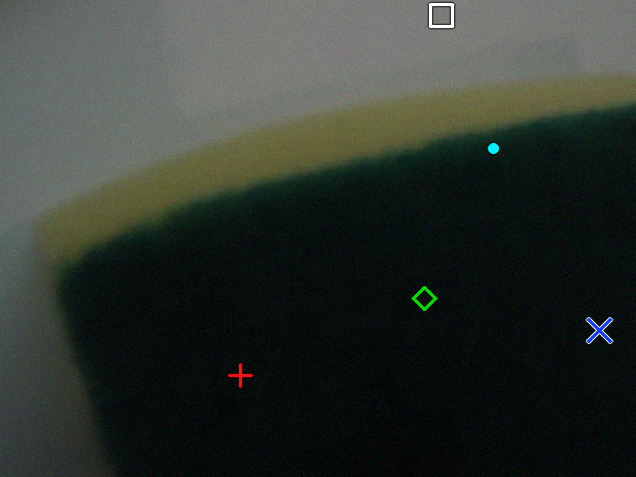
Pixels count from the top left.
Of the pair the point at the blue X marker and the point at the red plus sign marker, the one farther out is the point at the blue X marker.
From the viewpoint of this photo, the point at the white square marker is 4.4 inches away.
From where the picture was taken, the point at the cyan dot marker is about 4.6 inches away.
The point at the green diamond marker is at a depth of 4.6 inches.
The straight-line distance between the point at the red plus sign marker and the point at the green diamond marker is 1.0 inches.
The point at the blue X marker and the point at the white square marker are 1.9 inches apart.
